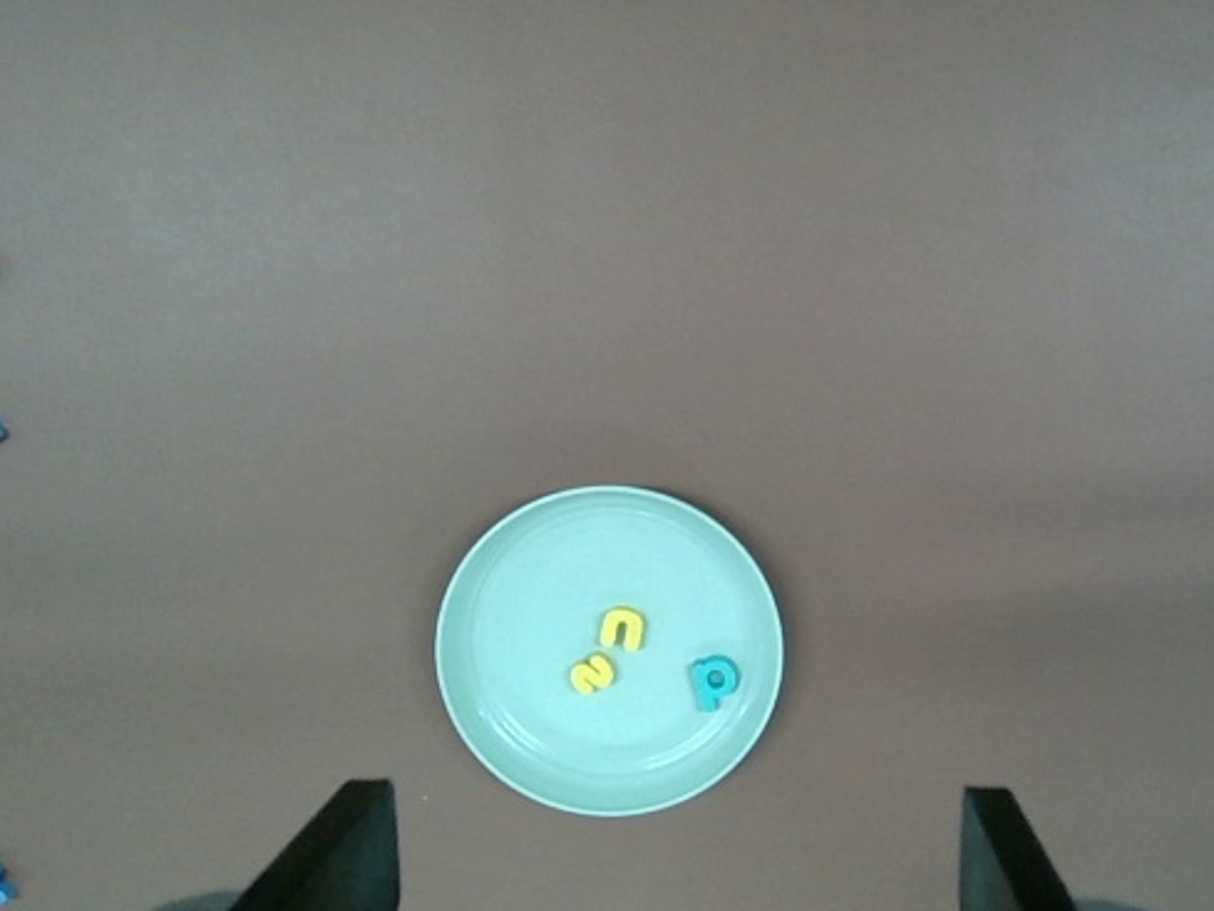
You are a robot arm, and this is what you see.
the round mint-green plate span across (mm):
197
